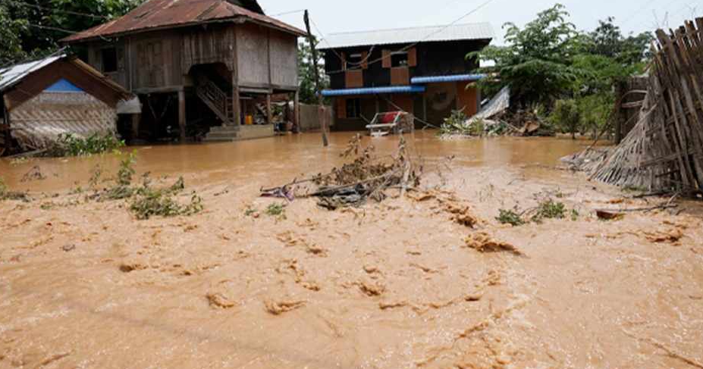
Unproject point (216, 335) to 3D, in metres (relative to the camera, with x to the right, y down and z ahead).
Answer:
(-0.74, 0.83, 2.83)

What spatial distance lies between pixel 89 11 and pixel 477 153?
67.9 ft

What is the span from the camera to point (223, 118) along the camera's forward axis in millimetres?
21103

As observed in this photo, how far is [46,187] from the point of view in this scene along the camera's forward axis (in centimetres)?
867

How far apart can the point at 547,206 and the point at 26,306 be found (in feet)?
14.8

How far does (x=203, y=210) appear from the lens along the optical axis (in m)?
5.93

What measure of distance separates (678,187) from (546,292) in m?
3.51

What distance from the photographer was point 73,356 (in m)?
2.60

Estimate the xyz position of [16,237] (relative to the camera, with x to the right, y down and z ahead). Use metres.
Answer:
(-3.20, 0.51, 4.84)

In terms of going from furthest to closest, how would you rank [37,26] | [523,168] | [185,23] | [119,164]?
1. [37,26]
2. [185,23]
3. [119,164]
4. [523,168]

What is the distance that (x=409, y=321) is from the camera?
2944 mm

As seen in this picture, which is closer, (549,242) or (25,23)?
(549,242)

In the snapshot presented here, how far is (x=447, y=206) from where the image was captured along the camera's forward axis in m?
5.62

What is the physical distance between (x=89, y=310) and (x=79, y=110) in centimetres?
1652

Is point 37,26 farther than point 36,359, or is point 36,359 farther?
point 37,26

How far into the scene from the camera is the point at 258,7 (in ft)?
79.4

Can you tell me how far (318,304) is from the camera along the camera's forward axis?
321 centimetres

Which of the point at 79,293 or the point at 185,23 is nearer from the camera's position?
the point at 79,293

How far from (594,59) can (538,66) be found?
195 centimetres

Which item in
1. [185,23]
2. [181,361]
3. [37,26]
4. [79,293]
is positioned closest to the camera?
[181,361]

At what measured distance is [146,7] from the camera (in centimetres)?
2392

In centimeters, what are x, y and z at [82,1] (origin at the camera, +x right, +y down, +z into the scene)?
(-1270, -866, 2393)

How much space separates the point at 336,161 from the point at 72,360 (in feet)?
30.2
